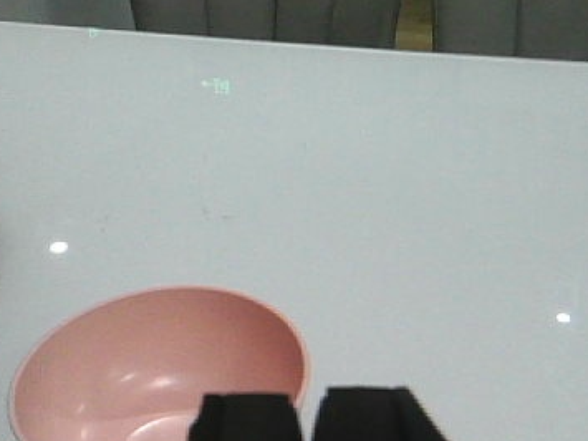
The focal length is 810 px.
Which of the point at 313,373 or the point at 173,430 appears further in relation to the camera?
the point at 313,373

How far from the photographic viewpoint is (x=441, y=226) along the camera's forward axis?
22.63 inches

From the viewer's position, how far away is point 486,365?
1.465ft

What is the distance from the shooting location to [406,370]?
44.6 centimetres

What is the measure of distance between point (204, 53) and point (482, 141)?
36.9cm

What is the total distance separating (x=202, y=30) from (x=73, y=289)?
87.6cm

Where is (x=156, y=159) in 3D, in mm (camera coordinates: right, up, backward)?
(-117, 51, -690)

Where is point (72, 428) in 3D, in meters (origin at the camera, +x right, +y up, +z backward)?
(-0.105, -0.098, -0.385)

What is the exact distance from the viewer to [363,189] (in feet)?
2.06

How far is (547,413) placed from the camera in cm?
41.3

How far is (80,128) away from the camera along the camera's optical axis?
2.484 ft

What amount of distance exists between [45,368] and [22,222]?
0.800 feet

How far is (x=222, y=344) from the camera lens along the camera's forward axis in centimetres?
43.1

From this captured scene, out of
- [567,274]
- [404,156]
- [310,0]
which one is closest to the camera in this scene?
[567,274]

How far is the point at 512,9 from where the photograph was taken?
1.16 meters

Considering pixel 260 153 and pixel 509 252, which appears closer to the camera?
pixel 509 252

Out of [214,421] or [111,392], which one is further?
[111,392]

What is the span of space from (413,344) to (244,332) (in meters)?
0.10

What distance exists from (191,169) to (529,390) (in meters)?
0.35

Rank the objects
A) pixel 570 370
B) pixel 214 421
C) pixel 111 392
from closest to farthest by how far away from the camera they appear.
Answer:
1. pixel 214 421
2. pixel 111 392
3. pixel 570 370

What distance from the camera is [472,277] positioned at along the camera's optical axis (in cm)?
51.9

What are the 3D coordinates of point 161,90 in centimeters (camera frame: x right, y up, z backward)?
(-13.5, 13.2, -83.0)

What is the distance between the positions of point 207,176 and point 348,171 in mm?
115
